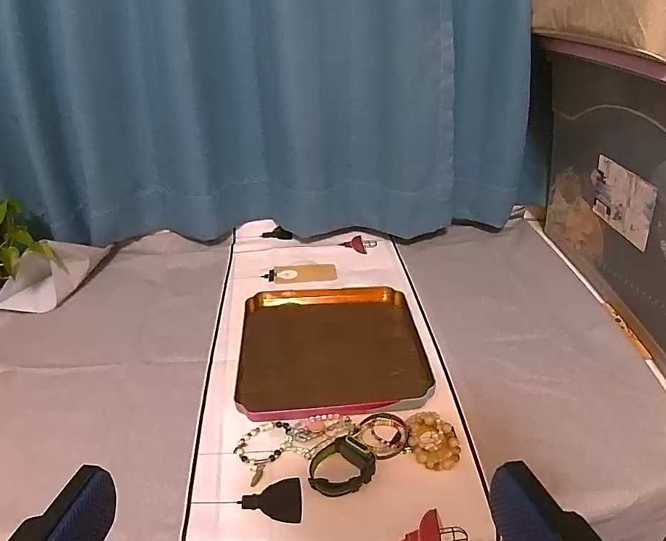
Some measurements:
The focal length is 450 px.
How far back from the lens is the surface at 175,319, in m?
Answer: 0.695 m, roughly.
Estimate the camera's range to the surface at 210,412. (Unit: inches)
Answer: Looks like 20.7 in.
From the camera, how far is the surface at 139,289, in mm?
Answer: Approximately 776 mm.
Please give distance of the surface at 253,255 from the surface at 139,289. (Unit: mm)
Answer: My estimate is 231 mm.
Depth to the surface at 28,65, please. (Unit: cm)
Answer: Approximately 63.2 cm.
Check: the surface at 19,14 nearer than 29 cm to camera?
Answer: No.
